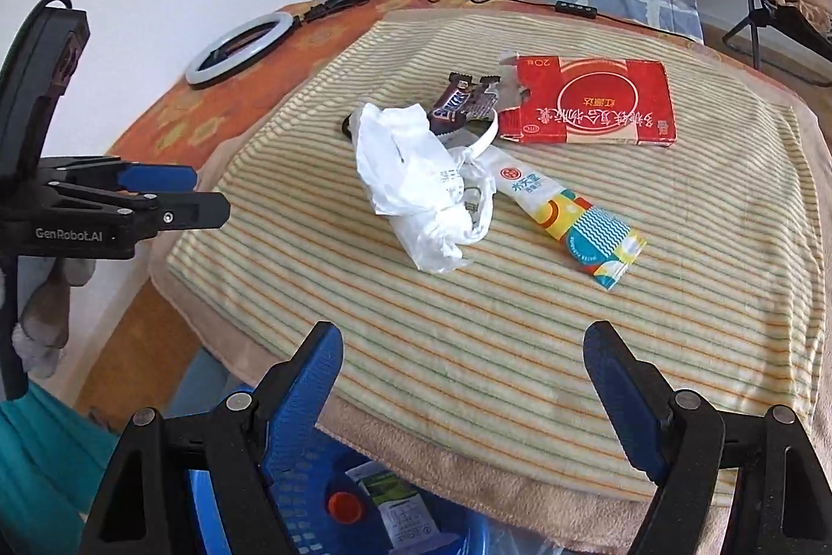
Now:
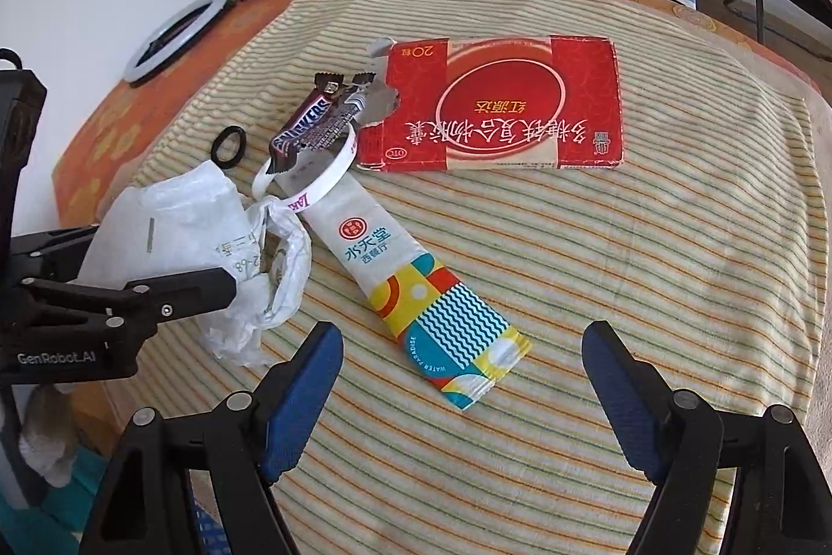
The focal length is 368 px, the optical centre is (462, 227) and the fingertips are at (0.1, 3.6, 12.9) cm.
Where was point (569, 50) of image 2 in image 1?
[637, 68]
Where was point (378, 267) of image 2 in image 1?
[539, 195]
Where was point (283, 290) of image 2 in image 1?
[483, 212]
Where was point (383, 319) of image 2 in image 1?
[546, 229]
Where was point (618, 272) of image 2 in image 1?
[684, 206]
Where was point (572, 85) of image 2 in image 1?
[642, 91]
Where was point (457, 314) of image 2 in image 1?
[598, 222]
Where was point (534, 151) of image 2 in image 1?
[622, 131]
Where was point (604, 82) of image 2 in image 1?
[661, 90]
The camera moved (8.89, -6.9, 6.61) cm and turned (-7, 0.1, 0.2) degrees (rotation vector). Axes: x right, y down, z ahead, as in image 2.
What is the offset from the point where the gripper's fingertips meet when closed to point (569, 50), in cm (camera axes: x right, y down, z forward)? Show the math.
Same point in image 1: (637, 68)
Lens distortion: too large to triangulate
Estimated depth ≈ 18.5 cm
Right of the camera ≈ 6.0 cm
Down from the camera ≈ -10.0 cm
From the fingertips = (right, down, depth) - fingertips = (6.0, -10.0, 18.5) - (0.1, 3.6, 12.9) = (5.9, -13.6, 5.6) cm
Between the fingers? no
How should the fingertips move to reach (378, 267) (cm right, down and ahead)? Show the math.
Same point in image 1: (539, 195)
Lens distortion: small
Corrected for the turn = (539, 195) rotated by (7, -0.1, -0.2) degrees = (540, 149)
Parallax in x = 540 - 378 = 162 px
Pixels from centre = 540 - 462 = 78 px
Depth = (focal length × move right - pixels from centre × move ahead) / parallax = (368 × 8.89 - 78 × 6.61) / 162 = (3271.52 - 515.58) / 162 = 2755.94 / 162 = 17.0 cm
Right of the camera = (x - centre x) × depth / focal length = (378 - 462) × 17.0 / 368 = -3.9 cm
Down from the camera = (y - centre y) × depth / focal length = (267 - 227) × 17.0 / 368 = 1.8 cm
From the fingertips = (right, down, depth) - fingertips = (-3.9, 1.8, 17.0) - (0.1, 3.6, 12.9) = (-4.0, -1.8, 4.1) cm
Between the fingers? no
